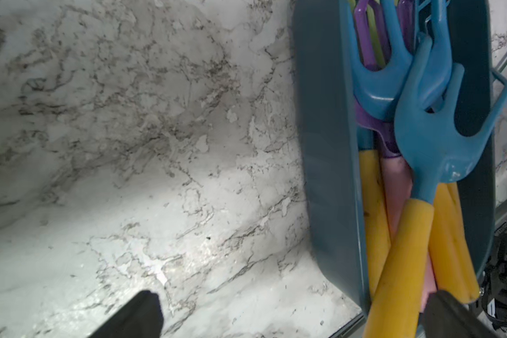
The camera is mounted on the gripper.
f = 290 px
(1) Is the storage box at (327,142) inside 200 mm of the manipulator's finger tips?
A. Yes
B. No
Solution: A
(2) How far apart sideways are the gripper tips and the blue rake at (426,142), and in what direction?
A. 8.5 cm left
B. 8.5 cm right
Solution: B
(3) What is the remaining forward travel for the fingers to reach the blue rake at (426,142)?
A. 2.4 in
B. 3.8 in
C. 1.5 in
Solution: B
